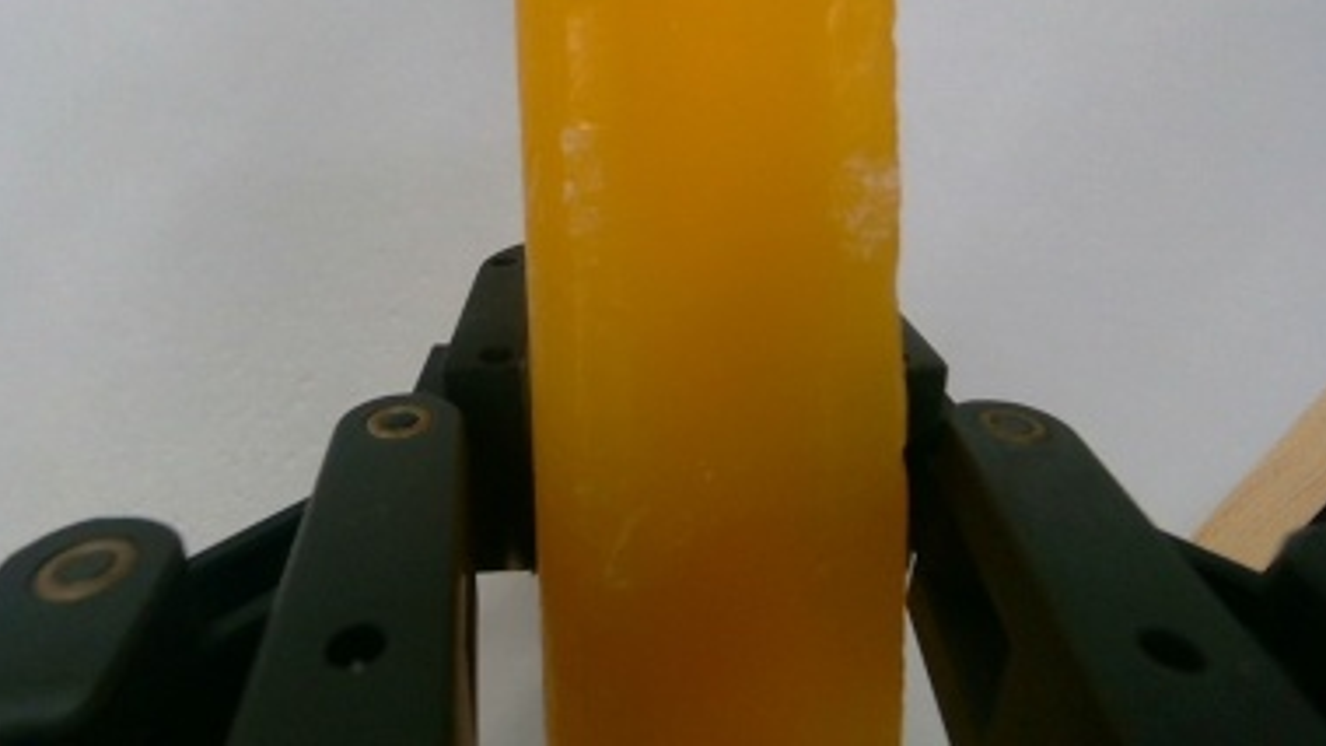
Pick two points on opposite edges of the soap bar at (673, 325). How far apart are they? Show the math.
Physical size ≈ 3.6 cm
Opposite edges: (532, 329), (896, 319)
Size in pixels = sqrt((896 - 532)^2 + (329 - 319)^2) = 364 px
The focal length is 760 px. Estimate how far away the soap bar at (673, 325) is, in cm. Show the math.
Distance = focal length * physical size / size in pixels = 760 * 3.6 / 364 = 7.5 cm
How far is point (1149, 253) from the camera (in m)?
0.173
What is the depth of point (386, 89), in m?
0.170
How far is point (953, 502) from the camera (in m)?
0.074
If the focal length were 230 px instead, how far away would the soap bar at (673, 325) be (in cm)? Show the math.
Distance = focal length * physical size / size in pixels = 230 * 3.6 / 364 = 2.3 cm
